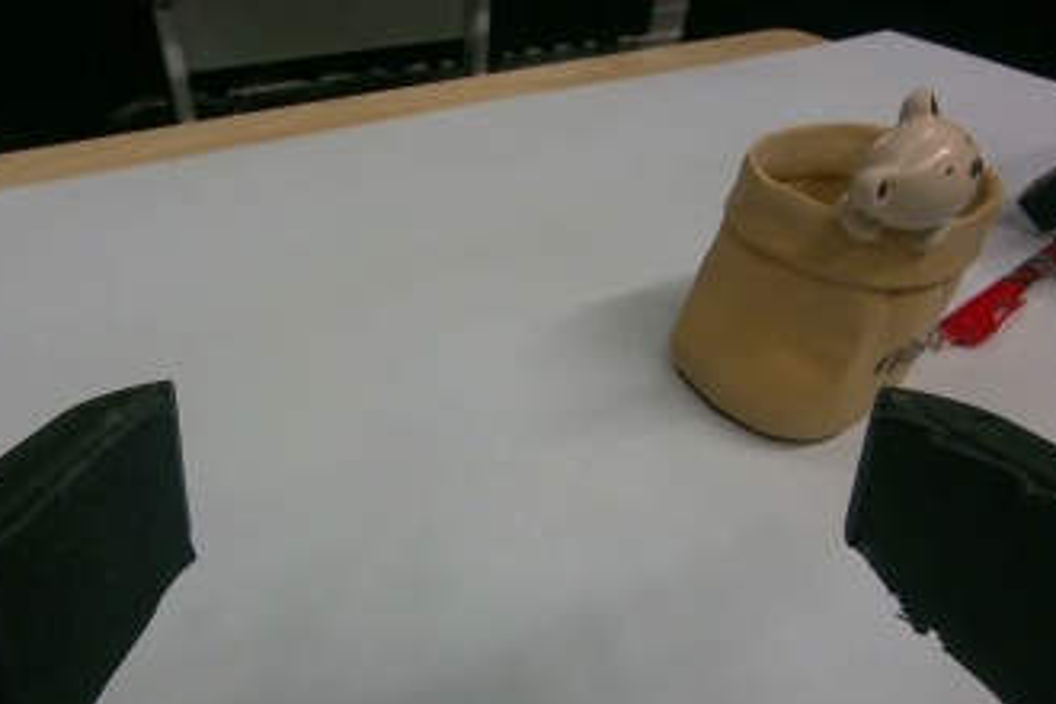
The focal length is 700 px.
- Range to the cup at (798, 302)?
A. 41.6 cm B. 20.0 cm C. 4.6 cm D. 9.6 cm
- B
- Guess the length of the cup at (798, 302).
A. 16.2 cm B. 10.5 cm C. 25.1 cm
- B
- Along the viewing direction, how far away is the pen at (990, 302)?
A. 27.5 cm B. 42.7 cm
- A
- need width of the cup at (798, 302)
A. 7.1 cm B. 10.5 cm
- A
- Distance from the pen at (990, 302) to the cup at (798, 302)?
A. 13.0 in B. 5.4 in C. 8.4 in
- B
